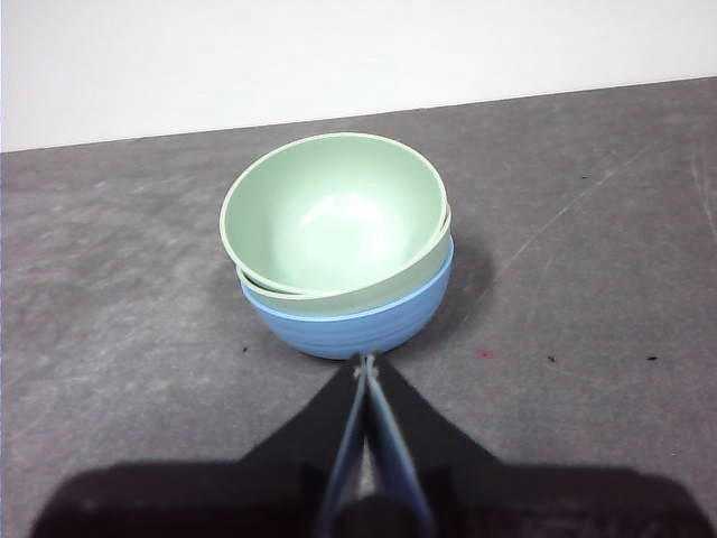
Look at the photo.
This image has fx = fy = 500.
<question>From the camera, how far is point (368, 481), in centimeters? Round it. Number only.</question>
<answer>24</answer>
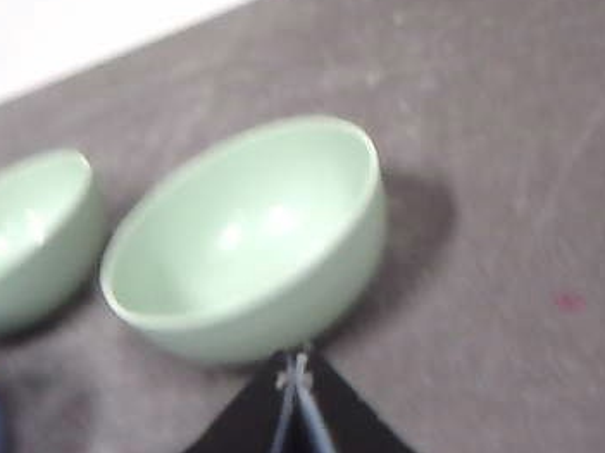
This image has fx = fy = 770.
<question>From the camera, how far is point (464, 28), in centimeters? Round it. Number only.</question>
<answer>52</answer>
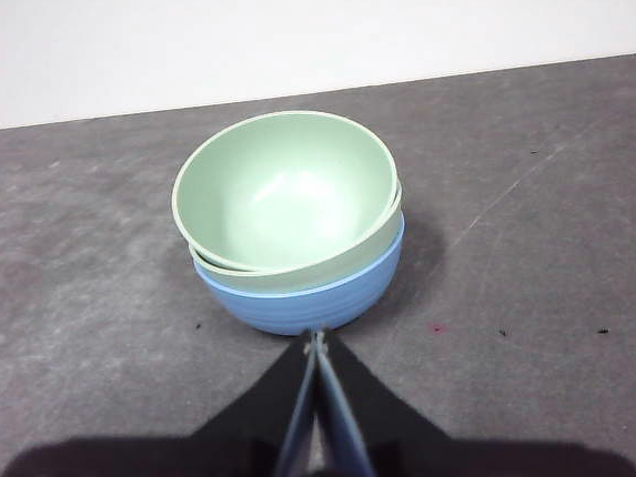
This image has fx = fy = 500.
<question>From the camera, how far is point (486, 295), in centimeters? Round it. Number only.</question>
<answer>32</answer>
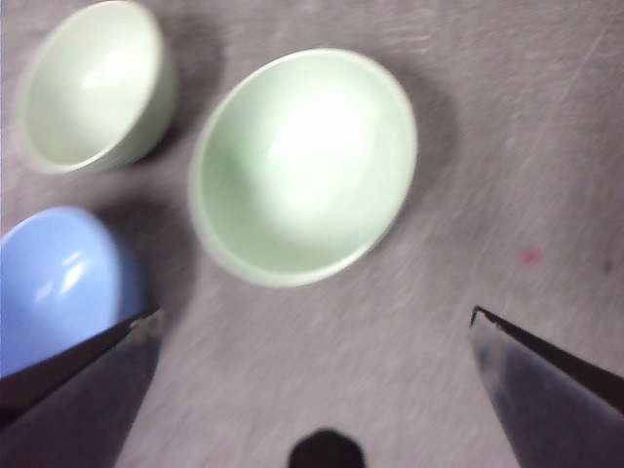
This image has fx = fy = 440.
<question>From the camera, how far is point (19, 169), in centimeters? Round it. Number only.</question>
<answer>42</answer>
